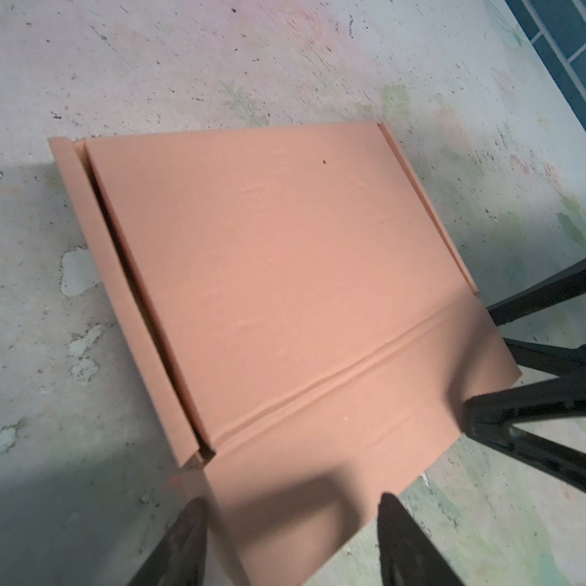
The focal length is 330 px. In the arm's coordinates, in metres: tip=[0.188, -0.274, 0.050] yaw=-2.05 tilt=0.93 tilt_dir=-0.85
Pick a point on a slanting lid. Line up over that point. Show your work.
Slanting lid: pixel (288, 253)
Going straight down, the gripper lands at: (287, 510)
Error right in the picture ≈ 0.001 m
Error up in the picture ≈ 0.081 m
Picture right, in the arm's axes = (cos(yaw), sin(yaw)) = (cos(-2.05), sin(-2.05)) = (-0.461, -0.887)
Picture up, in the arm's axes = (-sin(yaw), cos(yaw)) = (0.887, -0.461)
Move = error right · picture right + error up · picture up = 0.001 · (-0.461, -0.887) + 0.081 · (0.887, -0.461) = (0.071, -0.038) m
Target = tip + move = (0.188, -0.274) + (0.071, -0.038) = (0.259, -0.312) m
Length of the move = √(0.071² + (-0.038)²) = 0.081 m
Lined up already (within 0.02 m)? 0.081 ≥ 0.02, so no
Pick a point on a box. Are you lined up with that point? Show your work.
Box: pixel (314, 338)
Going straight down, the gripper lands at: (287, 510)
Error right in the picture ≈ 0.010 m
Error up in the picture ≈ 0.049 m
Picture right, in the arm's axes = (cos(yaw), sin(yaw)) = (cos(-2.05), sin(-2.05)) = (-0.461, -0.887)
Picture up, in the arm's axes = (-sin(yaw), cos(yaw)) = (0.887, -0.461)
Move = error right · picture right + error up · picture up = 0.010 · (-0.461, -0.887) + 0.049 · (0.887, -0.461) = (0.039, -0.031) m
Target = tip + move = (0.188, -0.274) + (0.039, -0.031) = (0.227, -0.305) m
Length of the move = √(0.039² + (-0.031)²) = 0.050 m
Lined up (within 0.02 m)? 0.050 ≥ 0.02, so no
